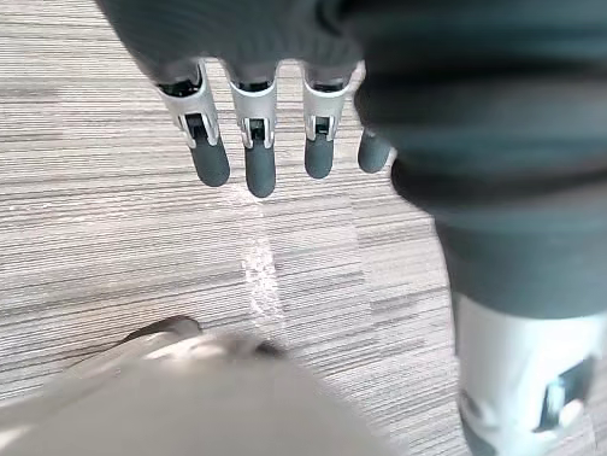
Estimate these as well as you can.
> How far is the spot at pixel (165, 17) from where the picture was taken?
About 0.069 m.
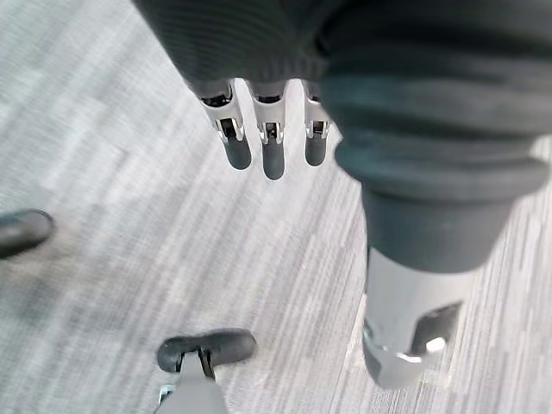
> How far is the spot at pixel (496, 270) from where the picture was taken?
About 0.983 m.
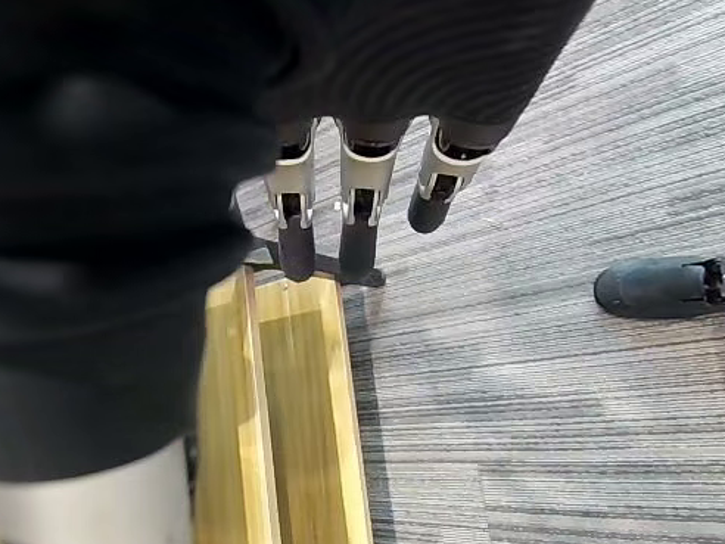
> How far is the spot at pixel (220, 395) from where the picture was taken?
About 0.445 m.
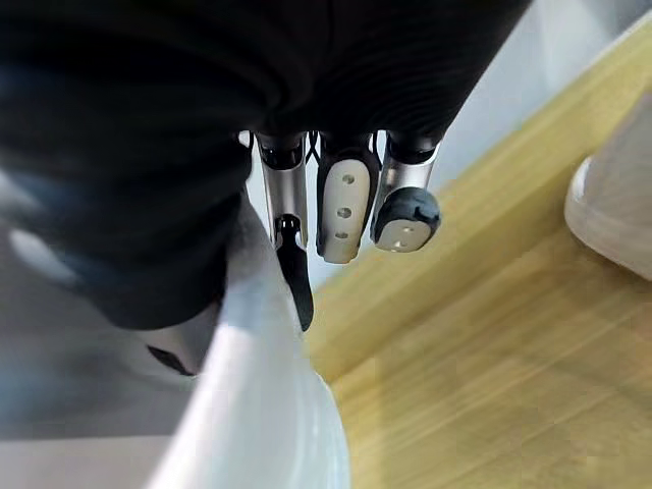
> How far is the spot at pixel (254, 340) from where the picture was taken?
About 0.060 m.
